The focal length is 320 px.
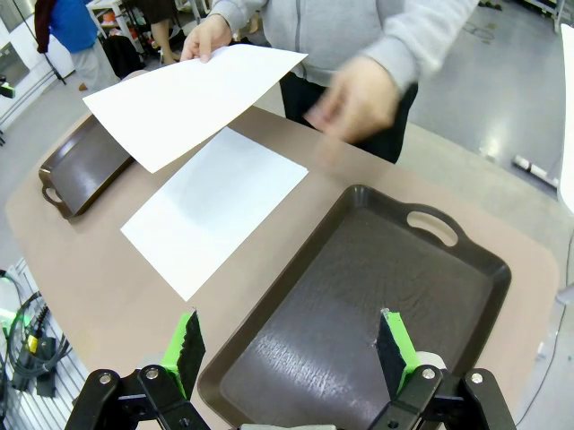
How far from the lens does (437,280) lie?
419 mm

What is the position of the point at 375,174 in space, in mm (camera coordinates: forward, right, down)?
(530, 147, -81)

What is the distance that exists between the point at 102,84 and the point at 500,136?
8.676 feet

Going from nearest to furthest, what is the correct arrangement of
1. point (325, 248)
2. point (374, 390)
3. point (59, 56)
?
1. point (374, 390)
2. point (325, 248)
3. point (59, 56)

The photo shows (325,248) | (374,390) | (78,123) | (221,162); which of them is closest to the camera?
(374,390)

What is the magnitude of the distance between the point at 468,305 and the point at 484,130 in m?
1.738

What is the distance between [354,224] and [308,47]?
0.379 meters

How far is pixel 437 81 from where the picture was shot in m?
1.964

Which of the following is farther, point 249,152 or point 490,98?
point 490,98

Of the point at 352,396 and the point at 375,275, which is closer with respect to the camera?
the point at 352,396

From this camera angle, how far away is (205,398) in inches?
14.51

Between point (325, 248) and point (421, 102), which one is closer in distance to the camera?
point (325, 248)

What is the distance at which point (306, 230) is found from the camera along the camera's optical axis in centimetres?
49.6

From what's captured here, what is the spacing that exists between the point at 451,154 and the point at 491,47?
1.590m

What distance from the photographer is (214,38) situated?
20.19 inches

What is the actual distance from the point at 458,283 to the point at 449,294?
0.022 meters

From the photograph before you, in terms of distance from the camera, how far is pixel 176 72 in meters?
0.481

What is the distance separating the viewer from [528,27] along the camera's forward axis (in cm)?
238.6

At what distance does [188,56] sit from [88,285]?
0.456m

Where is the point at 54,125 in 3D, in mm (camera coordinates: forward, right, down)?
(2331, -2147, -884)

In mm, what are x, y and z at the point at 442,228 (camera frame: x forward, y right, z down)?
(453, 234, 10)

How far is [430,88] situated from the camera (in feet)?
6.346

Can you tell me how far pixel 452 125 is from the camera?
173.0 centimetres
